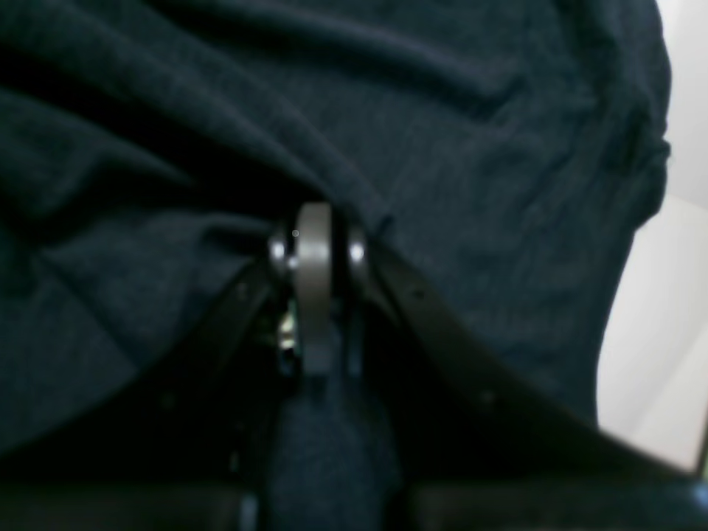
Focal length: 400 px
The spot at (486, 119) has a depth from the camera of 0.158 meters.
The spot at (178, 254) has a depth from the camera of 0.106 meters.
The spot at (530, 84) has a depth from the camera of 0.170 meters.
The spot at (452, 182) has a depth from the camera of 0.147 meters.
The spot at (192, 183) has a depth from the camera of 0.109 meters.
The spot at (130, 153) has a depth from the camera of 0.100 meters.
